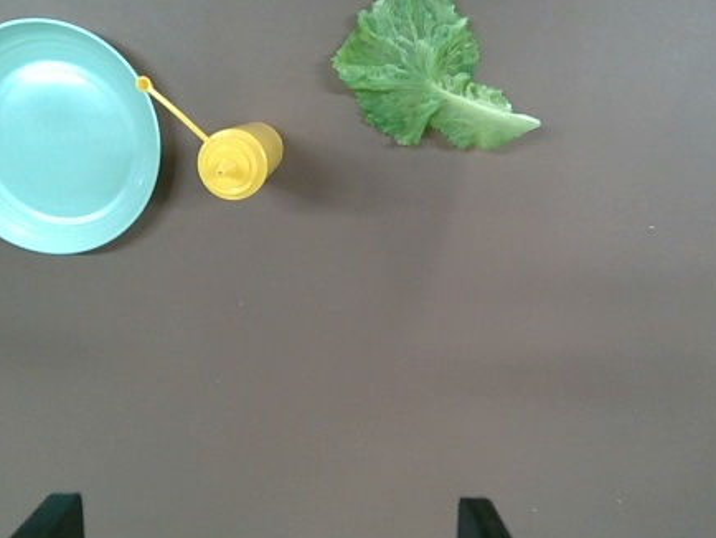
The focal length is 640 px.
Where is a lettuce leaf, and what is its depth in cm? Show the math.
Position in the image: (408, 58)
Edge pixels: (372, 6), (471, 146)
Apparent size = sqrt((471 - 372)**2 + (146 - 6)**2) = 171 px
Actual size ~ 14.2 cm
Distance from the camera = focal length * actual size / apparent size = 640 * 14.2 / 171 = 53.1 cm
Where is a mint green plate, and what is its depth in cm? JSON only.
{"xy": [45, 127], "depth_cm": 56.4}
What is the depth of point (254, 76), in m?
0.550
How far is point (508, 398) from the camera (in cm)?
61.7
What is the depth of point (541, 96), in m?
0.545
